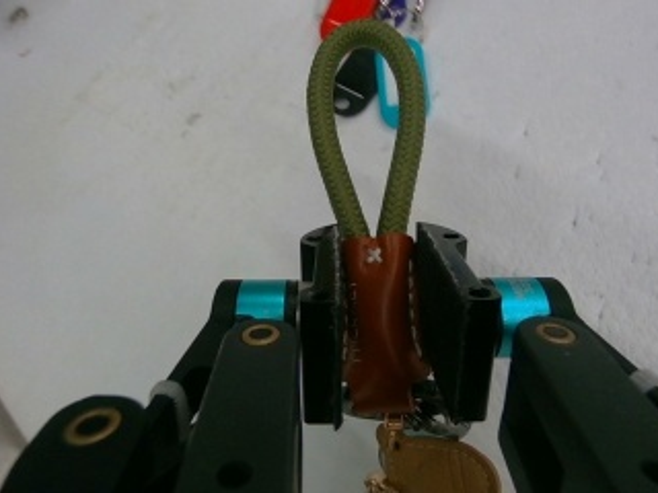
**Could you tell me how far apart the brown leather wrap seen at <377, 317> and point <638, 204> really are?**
About 4.4 in apart.

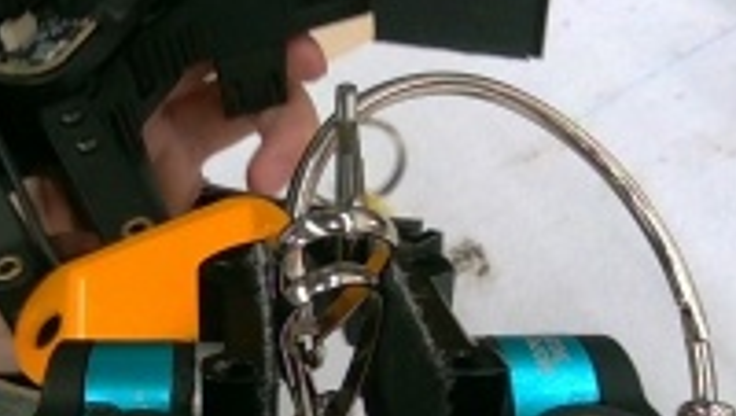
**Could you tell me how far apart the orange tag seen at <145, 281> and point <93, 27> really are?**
About 3.0 in apart.

